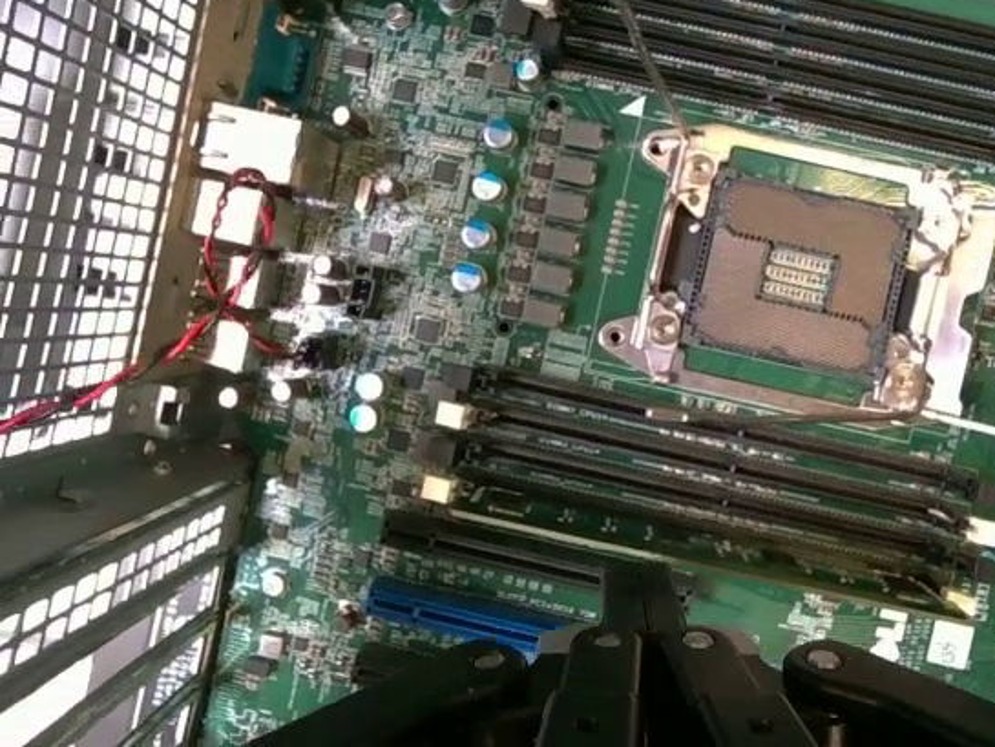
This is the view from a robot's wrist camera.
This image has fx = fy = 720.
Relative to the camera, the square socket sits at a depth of 20.7 centimeters.
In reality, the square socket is 5.8 centimeters wide.
